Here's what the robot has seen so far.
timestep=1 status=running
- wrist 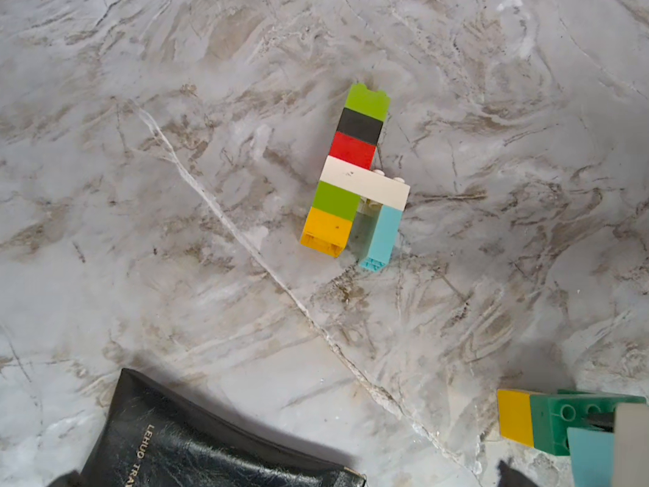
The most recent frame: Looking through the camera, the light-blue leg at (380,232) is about 30.0 cm away.
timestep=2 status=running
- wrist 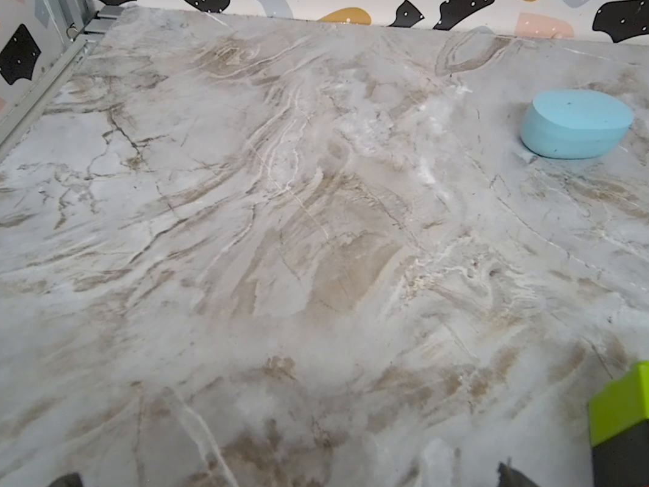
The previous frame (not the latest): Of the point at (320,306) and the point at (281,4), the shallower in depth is the point at (320,306).
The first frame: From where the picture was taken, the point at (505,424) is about 30.4 cm away.
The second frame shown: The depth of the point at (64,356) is 17.0 cm.
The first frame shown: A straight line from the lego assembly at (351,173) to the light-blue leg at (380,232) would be 4.6 cm long.
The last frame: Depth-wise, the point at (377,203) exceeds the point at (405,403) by 7.3 cm.
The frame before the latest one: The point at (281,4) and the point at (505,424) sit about 36.6 cm from each other.
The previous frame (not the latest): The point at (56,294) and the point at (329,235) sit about 20.5 cm from each other.
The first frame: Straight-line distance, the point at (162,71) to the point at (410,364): 29.8 cm.
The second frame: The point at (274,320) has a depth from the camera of 19.1 cm.
